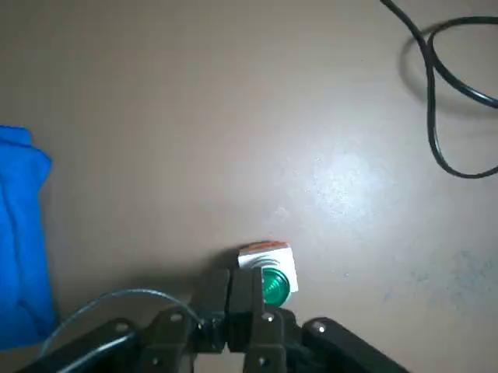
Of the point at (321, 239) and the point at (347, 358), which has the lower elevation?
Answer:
the point at (321, 239)
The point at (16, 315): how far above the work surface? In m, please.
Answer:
~0.025m
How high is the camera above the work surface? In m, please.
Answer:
~0.249m
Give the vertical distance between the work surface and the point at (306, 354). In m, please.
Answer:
~0.154m
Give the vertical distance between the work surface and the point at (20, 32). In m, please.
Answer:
~0.000m
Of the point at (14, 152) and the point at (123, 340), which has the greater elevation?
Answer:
the point at (123, 340)
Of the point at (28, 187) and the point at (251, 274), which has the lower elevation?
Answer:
the point at (28, 187)
